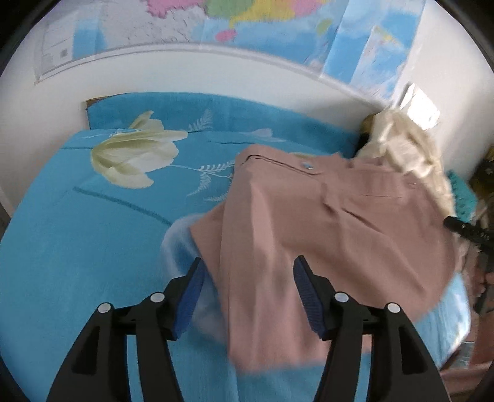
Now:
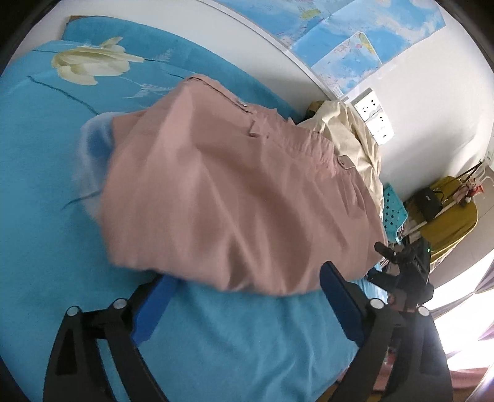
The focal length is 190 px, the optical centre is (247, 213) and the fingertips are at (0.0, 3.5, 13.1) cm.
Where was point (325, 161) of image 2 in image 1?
[396, 195]
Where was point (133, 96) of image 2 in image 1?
[197, 190]
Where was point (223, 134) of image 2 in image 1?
[303, 220]
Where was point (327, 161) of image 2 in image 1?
[398, 193]
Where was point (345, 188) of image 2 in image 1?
[417, 213]
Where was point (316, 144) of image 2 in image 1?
[385, 182]
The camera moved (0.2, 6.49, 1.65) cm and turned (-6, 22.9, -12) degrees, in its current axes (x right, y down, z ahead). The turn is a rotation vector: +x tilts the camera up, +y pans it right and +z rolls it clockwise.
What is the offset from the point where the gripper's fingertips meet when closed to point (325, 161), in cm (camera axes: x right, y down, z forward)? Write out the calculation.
Same point in image 1: (396, 195)
Lens distortion: too large to triangulate
Depth ≈ 29.6 cm
Right of the camera ≈ 13.2 cm
Down from the camera ≈ -8.7 cm
Offset = (right, down, depth) − fingertips = (13.2, -8.7, 29.6) − (0.0, 3.5, 13.1) = (13.2, -12.2, 16.5) cm
Between the fingers? no
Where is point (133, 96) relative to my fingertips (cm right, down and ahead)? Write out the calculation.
Same point in image 1: (197, 190)
Lens distortion: too large to triangulate
Depth ≈ 16.0 cm
Right of the camera ≈ -13.3 cm
Down from the camera ≈ -13.5 cm
Offset = (right, down, depth) − fingertips = (-13.3, -13.5, 16.0) − (0.0, 3.5, 13.1) = (-13.3, -17.0, 2.9) cm
Between the fingers? no
